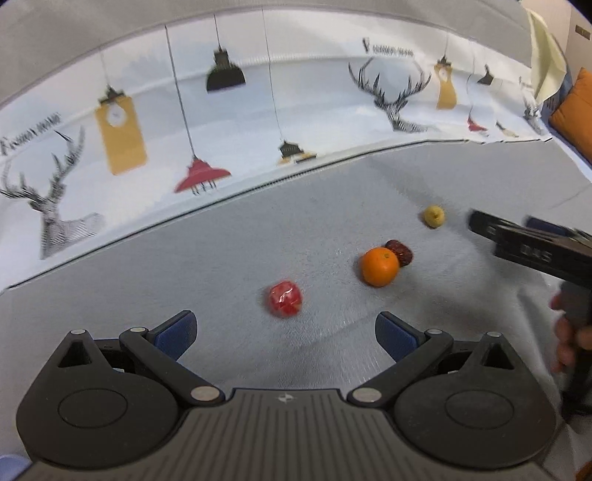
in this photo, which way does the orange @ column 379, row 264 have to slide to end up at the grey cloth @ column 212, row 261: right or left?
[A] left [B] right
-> [A] left
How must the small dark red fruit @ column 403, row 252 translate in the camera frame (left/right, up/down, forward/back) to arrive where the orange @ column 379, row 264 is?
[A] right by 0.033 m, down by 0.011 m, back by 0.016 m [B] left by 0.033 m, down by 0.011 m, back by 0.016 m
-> [B] left by 0.033 m, down by 0.011 m, back by 0.016 m
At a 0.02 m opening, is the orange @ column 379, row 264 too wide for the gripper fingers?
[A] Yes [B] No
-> [A] Yes
